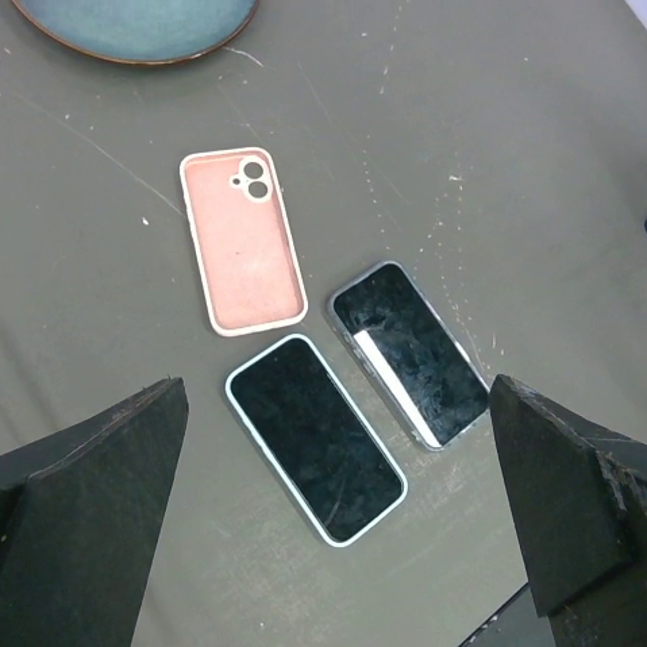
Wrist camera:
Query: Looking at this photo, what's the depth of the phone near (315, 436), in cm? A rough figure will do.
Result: 39 centimetres.
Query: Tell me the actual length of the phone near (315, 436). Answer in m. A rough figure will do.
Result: 0.15 metres.
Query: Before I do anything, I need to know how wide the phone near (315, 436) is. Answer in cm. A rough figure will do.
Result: 8 centimetres.
